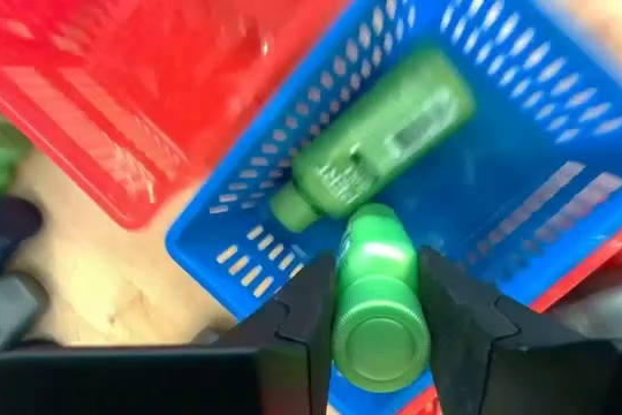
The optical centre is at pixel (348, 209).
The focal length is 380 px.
[request] Please state where the green bottle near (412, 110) is relative to the camera as three numbers (x, y, z) in cm, using axes x forward, y right, z up.
[reply] (15.1, 2.7, 3.9)
